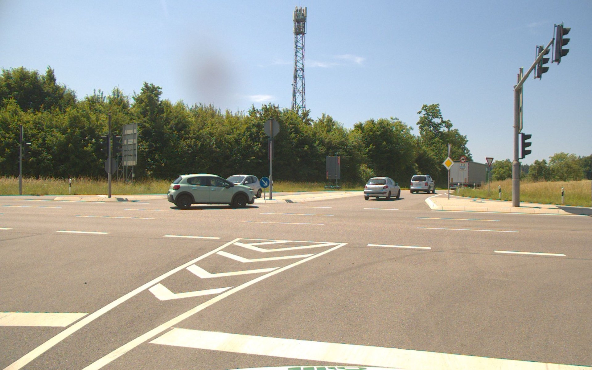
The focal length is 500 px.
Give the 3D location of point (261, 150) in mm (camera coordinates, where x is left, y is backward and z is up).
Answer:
(4863, -61010, 3679)

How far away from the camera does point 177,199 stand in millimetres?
22032

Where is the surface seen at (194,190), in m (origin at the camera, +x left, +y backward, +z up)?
(4.75, -22.27, -0.37)

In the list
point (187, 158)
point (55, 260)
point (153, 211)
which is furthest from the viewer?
point (187, 158)

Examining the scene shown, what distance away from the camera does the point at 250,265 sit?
29.3 feet

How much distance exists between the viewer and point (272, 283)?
7421 mm

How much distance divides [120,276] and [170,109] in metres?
51.7

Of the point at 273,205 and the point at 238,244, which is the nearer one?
the point at 238,244

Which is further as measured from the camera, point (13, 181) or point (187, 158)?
point (187, 158)

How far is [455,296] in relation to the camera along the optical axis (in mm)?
6701

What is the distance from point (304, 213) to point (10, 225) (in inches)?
407

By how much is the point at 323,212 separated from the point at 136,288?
14539mm

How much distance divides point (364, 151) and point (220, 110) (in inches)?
893

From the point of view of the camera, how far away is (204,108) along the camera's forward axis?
67.1 meters

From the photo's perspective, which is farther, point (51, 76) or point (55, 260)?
point (51, 76)

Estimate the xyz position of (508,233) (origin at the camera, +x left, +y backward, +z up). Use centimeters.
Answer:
(-615, -1473, -145)

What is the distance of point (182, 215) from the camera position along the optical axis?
19.2m

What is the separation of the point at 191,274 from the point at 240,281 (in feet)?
3.24

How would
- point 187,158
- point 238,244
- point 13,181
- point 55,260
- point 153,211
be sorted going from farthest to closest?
point 187,158 > point 13,181 > point 153,211 > point 238,244 > point 55,260

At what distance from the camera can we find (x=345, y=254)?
10560 millimetres

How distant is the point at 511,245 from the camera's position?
12.3 m

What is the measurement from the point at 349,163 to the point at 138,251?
67.1 metres

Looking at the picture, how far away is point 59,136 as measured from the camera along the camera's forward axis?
1870 inches
